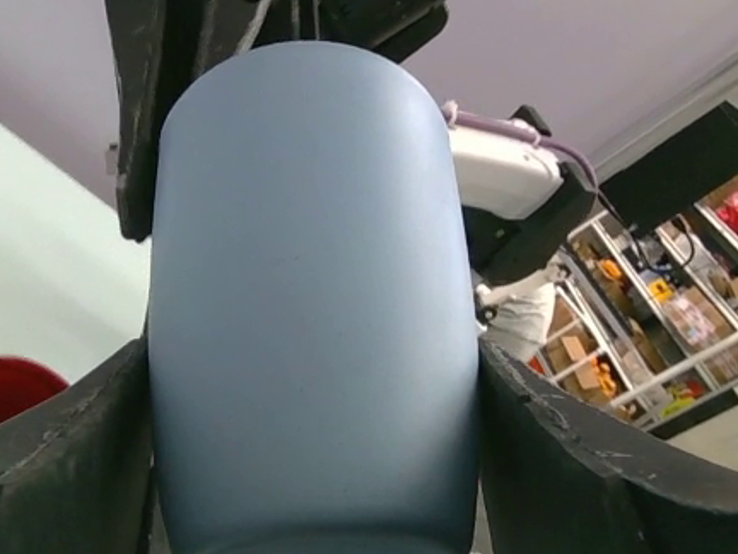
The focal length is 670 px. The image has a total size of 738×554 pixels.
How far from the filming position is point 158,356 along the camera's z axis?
119mm

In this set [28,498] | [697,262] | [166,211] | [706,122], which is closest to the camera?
[28,498]

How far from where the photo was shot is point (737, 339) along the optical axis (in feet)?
13.25

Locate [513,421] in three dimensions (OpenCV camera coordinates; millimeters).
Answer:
(22, 22, 106)

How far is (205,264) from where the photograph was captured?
0.12m

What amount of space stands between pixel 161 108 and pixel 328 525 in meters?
0.13

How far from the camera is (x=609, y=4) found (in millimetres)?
782

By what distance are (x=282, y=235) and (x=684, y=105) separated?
2.917ft

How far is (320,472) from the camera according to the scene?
9.9 cm

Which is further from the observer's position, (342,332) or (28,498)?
(342,332)

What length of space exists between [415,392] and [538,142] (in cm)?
43.2

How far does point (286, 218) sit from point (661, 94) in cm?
88.0

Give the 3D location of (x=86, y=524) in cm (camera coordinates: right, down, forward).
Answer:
(-4.2, 3.6, 9.5)

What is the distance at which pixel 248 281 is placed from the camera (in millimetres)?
113

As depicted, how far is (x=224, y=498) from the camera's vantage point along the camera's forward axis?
10.0cm

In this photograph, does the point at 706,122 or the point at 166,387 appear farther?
the point at 706,122

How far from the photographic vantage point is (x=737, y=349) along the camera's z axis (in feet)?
13.61

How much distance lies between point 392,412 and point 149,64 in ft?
0.42

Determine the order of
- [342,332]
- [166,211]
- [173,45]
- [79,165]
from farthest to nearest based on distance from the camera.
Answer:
[79,165], [173,45], [166,211], [342,332]

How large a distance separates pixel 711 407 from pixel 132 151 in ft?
15.24

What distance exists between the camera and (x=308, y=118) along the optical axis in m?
0.13

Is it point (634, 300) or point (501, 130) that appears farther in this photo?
point (634, 300)

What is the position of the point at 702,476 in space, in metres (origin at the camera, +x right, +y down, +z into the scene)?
(0.036, 0.021, 0.074)
